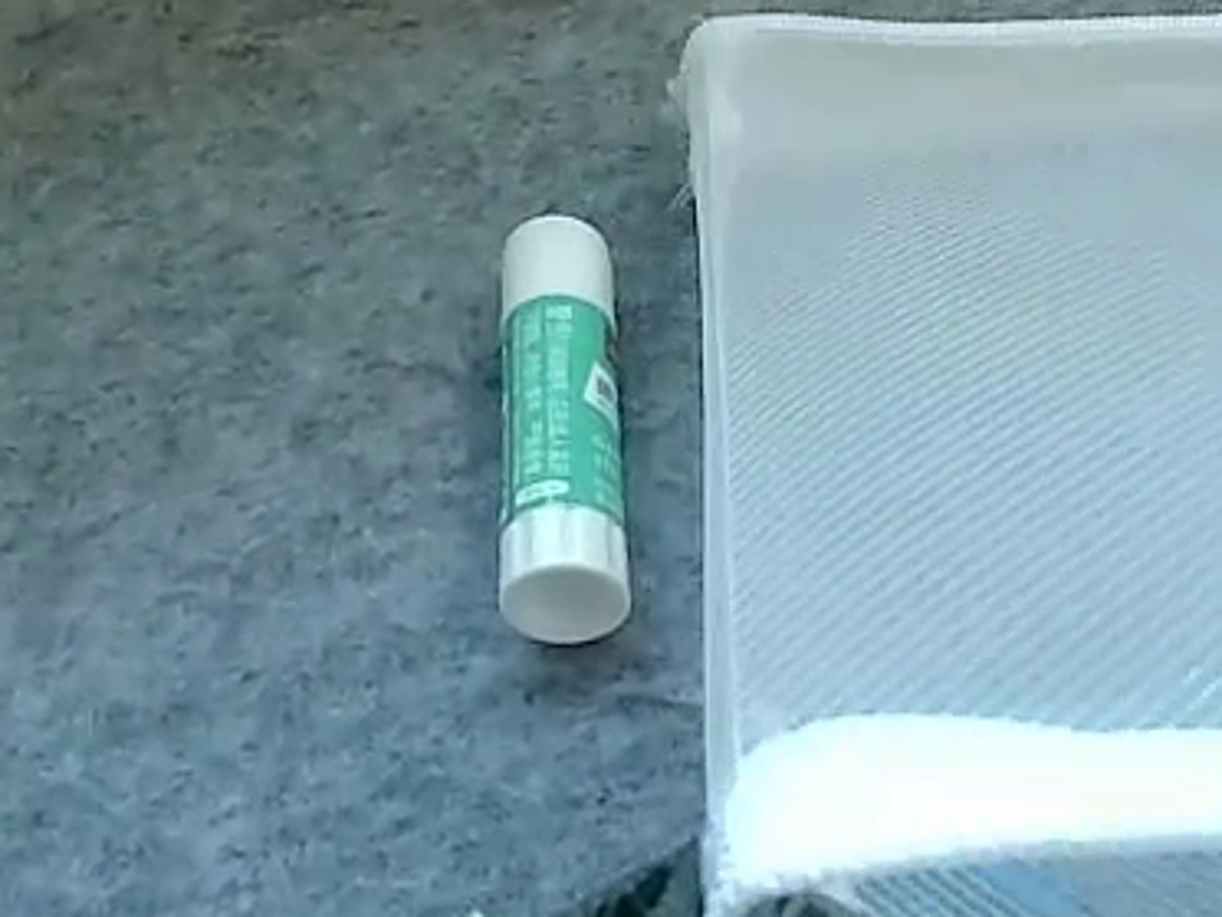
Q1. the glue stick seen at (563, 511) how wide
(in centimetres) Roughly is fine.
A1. 2 centimetres

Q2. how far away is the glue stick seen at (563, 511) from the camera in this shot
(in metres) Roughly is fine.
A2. 0.23 metres

